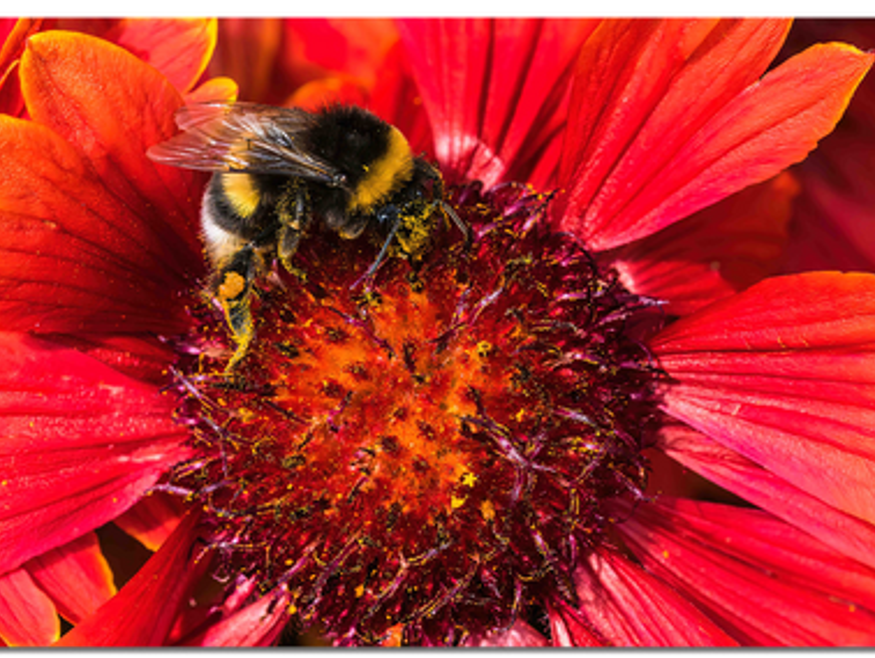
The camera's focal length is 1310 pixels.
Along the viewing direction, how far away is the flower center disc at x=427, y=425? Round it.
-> 3 inches
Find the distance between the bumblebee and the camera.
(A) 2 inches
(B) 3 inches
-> (B) 3 inches
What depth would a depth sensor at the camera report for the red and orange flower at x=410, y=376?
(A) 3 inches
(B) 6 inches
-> (A) 3 inches
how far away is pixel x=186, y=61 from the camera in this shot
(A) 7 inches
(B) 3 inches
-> (B) 3 inches
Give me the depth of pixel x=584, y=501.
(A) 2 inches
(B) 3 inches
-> (B) 3 inches
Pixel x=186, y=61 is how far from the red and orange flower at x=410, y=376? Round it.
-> 1 inch
